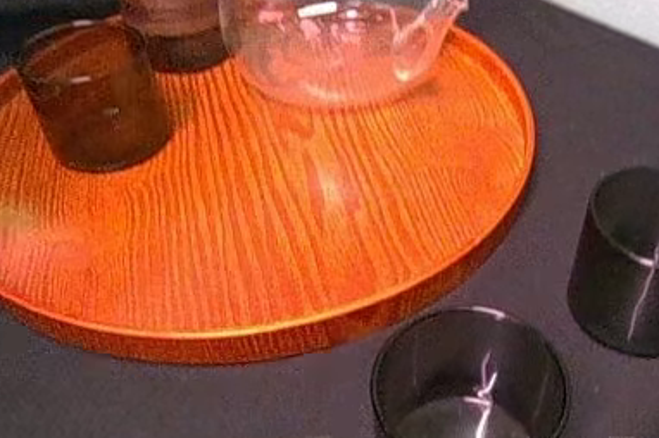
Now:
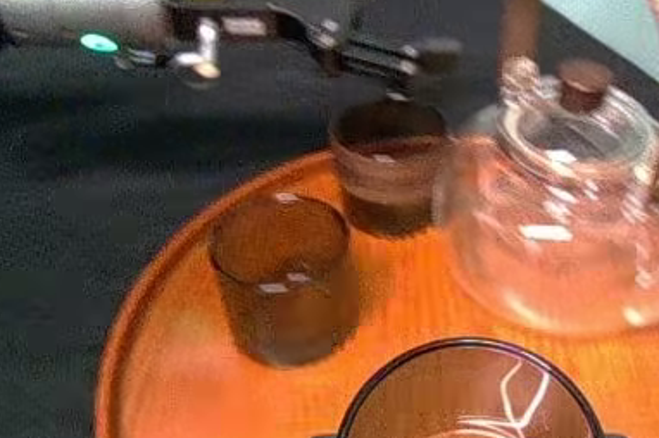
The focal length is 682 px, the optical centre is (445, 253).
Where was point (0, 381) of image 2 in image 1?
out of view
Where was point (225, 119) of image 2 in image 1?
[2, 13]
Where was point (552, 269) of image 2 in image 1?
[329, 43]
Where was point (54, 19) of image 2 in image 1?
out of view
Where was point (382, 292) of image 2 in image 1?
[191, 109]
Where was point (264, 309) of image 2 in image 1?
[82, 105]
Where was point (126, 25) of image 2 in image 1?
out of view
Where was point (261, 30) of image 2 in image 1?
out of view
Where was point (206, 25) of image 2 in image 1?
out of view
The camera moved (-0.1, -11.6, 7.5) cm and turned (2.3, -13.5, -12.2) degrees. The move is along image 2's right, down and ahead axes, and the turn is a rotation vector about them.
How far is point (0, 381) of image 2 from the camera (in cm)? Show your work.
Match in image 1: out of view, so can't triangulate
Depth ≈ 33.1 cm
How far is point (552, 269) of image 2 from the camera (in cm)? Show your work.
Match in image 1: (329, 43)
Lens distortion: small
With the camera's turn undone = (329, 43) rotated by (-2.3, 13.5, 12.2) degrees = (533, 71)
Disparity in y = 71 - 269 = -198 px
Pixels from centre = 71 - 253 = -182 px
Depth = (focal length · move down - pixels from centre · move ahead) / disparity = (682 · (-11.6) - (-182) · 7.5) / (-198) = (-7911.2 - (-1365)) / (-198) = -6546.2 / (-198) = 33.1 cm
